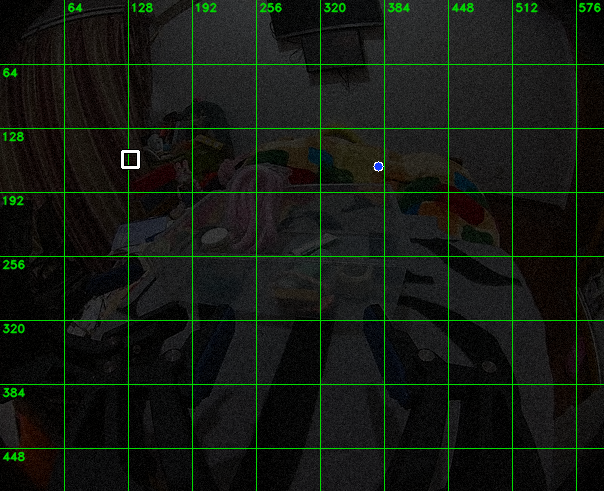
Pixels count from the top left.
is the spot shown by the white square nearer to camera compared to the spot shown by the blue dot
no
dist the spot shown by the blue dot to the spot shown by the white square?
roughly 181.0cm
